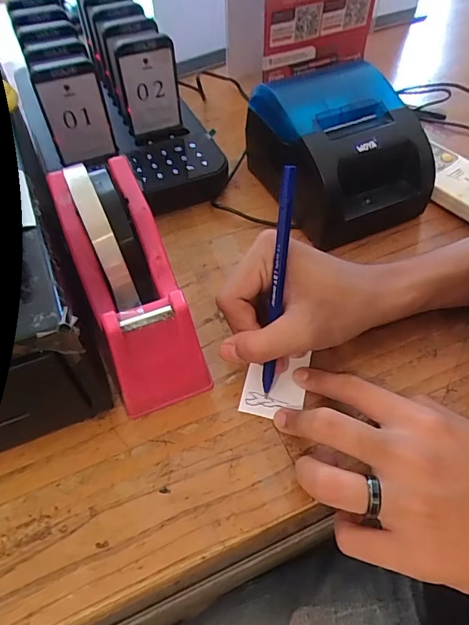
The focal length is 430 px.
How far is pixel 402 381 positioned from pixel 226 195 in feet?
0.760

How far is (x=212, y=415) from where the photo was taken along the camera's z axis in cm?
27.4

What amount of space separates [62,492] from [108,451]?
3.2cm

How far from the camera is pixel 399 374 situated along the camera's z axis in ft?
0.953

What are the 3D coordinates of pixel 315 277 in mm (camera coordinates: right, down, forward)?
(48, -21, 258)

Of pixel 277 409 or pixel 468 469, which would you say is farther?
pixel 277 409

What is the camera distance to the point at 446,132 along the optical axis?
0.464 metres

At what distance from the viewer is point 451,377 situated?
0.288 m

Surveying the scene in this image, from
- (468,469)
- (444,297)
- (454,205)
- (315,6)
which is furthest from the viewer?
(315,6)

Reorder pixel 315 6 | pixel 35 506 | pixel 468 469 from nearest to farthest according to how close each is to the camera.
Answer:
pixel 468 469
pixel 35 506
pixel 315 6

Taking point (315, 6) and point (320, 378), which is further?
point (315, 6)

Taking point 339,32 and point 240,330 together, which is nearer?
point 240,330

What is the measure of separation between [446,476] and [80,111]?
370 mm

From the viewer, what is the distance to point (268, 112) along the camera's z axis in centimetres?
35.4

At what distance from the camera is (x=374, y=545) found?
213 mm

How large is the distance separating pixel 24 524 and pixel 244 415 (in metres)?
0.137

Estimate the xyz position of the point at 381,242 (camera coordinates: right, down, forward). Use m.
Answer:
(0.124, -0.059, 0.365)

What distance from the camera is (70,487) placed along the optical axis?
0.248 metres

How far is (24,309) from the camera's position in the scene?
0.200m

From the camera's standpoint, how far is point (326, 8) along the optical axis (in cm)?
49.0

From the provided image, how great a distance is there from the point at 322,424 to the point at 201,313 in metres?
0.136

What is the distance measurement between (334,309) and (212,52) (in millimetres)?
483

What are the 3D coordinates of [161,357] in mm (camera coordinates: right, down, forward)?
(-42, 25, 245)
